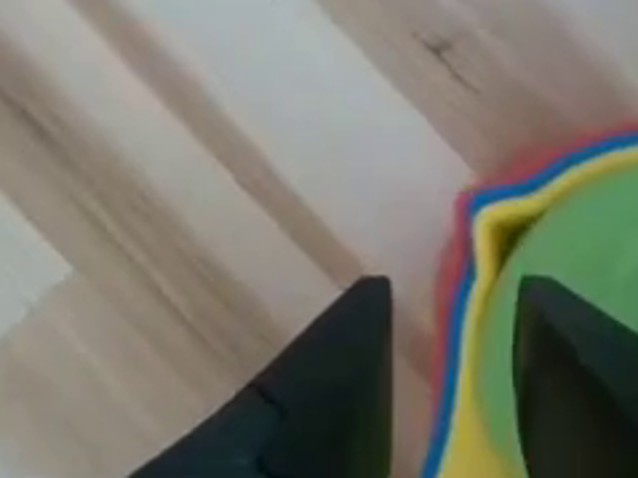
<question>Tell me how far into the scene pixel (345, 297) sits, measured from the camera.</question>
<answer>approximately 9.8cm</answer>
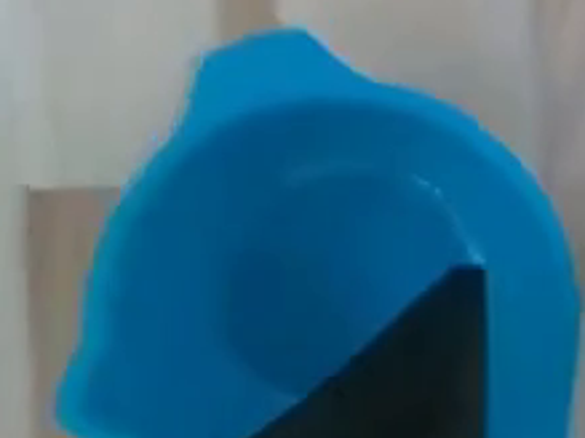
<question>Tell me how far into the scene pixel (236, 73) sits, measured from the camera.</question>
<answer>approximately 11.6cm</answer>
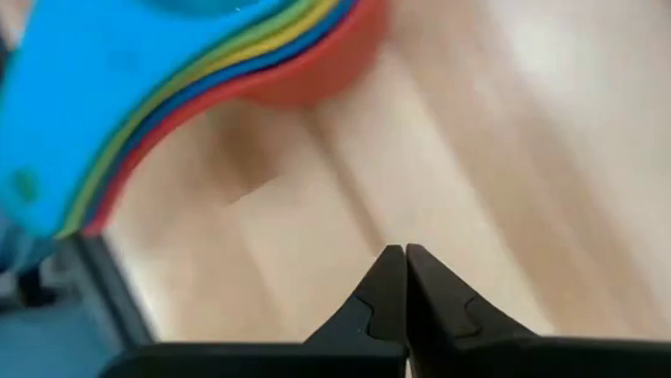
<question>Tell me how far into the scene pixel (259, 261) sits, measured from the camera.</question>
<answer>approximately 15.9cm</answer>
